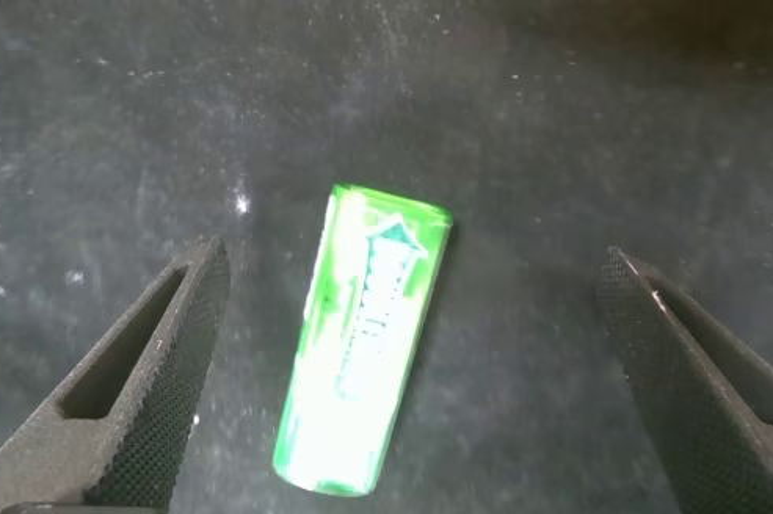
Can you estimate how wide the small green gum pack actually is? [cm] 3.1 centimetres
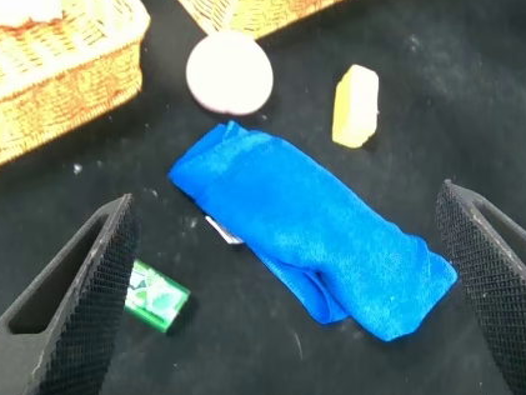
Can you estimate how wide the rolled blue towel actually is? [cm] 8.2 centimetres
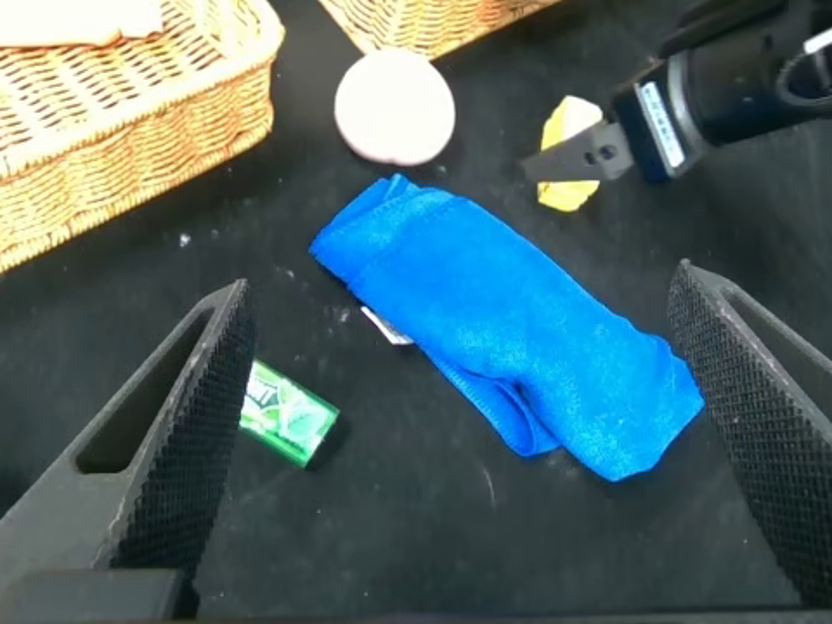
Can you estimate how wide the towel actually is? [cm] 8.4 centimetres
